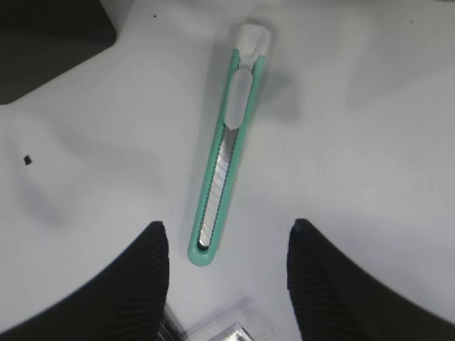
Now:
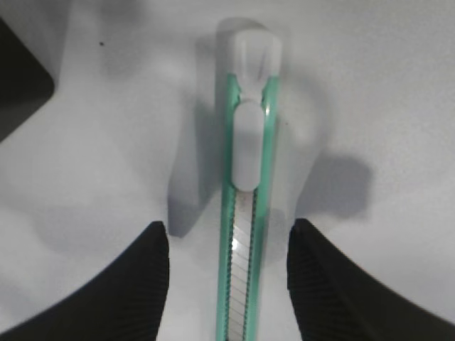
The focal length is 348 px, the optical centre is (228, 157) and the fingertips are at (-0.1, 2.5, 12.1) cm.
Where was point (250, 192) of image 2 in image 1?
[234, 130]
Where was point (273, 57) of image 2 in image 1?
[264, 43]
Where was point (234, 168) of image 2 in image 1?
[226, 110]
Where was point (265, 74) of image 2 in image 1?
[257, 53]
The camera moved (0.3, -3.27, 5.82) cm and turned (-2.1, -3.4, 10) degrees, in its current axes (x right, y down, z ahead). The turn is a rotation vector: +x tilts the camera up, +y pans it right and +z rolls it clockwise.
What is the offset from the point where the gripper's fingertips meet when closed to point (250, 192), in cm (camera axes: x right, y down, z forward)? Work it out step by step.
In image 1: (234, 130)
Lens distortion: small
Without the rotation = (234, 130) rotated by (2.1, 3.4, -10) degrees = (249, 115)
Parallax in y = 115 - 192 = -77 px
Pixels from centre = 115 - 157 = -42 px
Depth = (focal length · move down - pixels from centre · move ahead) / parallax = (348 · (-3.27) - (-42) · 5.82) / (-77) = (-1137.96 - (-244.44)) / (-77) = -893.52 / (-77) = 11.6 cm
Right of the camera = (x - centre x) · depth / focal length = (250 - 228) · 11.6 / 348 = 0.7 cm
Down from the camera = (y - centre y) · depth / focal length = (192 - 157) · 11.6 / 348 = 1.2 cm
From the fingertips = (right, down, depth) - fingertips = (0.7, 1.2, 11.6) - (-0.1, 2.5, 12.1) = (0.8, -1.3, -0.5) cm
Would the fingertips close on that exact spot? maybe
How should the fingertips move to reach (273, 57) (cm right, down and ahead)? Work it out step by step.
In image 1: (264, 43)
Lens distortion: small
Without the rotation = (264, 43) rotated by (2.1, 3.4, -10) degrees = (264, 22)
Parallax in y = 22 - 57 = -35 px
Pixels from centre = 22 - 157 = -135 px
Depth = (focal length · move down - pixels from centre · move ahead) / parallax = (348 · (-3.27) - (-135) · 5.82) / (-35) = (-1137.96 - (-785.7)) / (-35) = -352.26 / (-35) = 10.1 cm
Right of the camera = (x - centre x) · depth / focal length = (273 - 228) · 10.1 / 348 = 1.3 cm
Down from the camera = (y - centre y) · depth / focal length = (57 - 157) · 10.1 / 348 = -2.9 cm
From the fingertips = (right, down, depth) - fingertips = (1.3, -2.9, 10.1) - (-0.1, 2.5, 12.1) = (1.4, -5.4, -2.0) cm
Would the fingertips close on that exact spot? no
